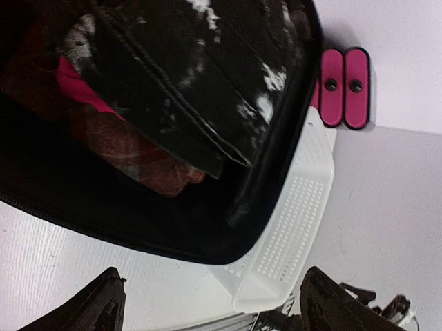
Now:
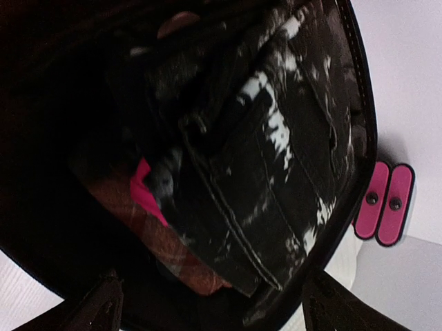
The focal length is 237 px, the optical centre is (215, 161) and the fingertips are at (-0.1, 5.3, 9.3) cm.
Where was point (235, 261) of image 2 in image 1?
[185, 134]
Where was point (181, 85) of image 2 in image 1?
out of view
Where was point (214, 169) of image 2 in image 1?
[123, 17]
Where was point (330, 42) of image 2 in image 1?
out of view
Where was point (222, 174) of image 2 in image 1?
[134, 23]
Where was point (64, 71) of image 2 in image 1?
out of view
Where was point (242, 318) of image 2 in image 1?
[226, 218]
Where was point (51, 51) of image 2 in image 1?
out of view
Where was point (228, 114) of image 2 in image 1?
out of view
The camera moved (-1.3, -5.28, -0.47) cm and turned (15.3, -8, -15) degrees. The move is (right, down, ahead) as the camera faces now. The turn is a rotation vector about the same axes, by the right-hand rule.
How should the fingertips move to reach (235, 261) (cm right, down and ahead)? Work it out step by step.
Match in image 1: (185, 134)
Lens distortion: too large to triangulate
Depth by eye ≈ 16.5 cm
Right of the camera ≈ 1.5 cm
Down from the camera ≈ 7.4 cm
From the fingertips = (right, down, depth) − fingertips = (1.5, 7.4, 16.5) − (-0.1, 5.3, 9.3) = (1.6, 2.1, 7.2) cm
Is that point where the fingertips would close? no
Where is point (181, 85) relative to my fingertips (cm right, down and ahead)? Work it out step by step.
Match in image 1: out of view, so can't triangulate
Depth by eye ≈ 11.8 cm
Right of the camera ≈ -1.8 cm
Down from the camera ≈ -4.0 cm
From the fingertips = (right, down, depth) − fingertips = (-1.8, -4.0, 11.8) − (-0.1, 5.3, 9.3) = (-1.7, -9.3, 2.5) cm
Is that point where the fingertips would close? no
